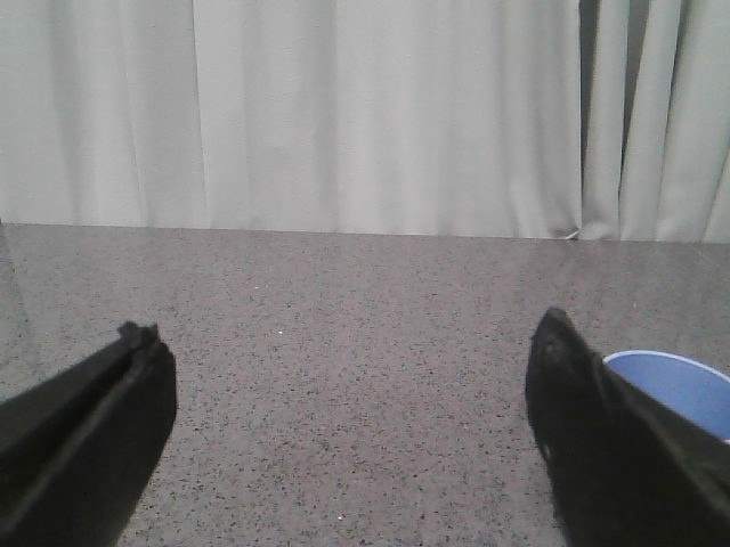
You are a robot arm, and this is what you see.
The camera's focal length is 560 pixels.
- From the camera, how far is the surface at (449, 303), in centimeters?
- approx. 60.7 cm
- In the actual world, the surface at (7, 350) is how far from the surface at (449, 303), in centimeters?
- approx. 42.4 cm
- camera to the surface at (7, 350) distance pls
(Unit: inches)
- approx. 19.7 in
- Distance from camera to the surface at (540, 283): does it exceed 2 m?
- no
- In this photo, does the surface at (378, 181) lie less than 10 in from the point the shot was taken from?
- no
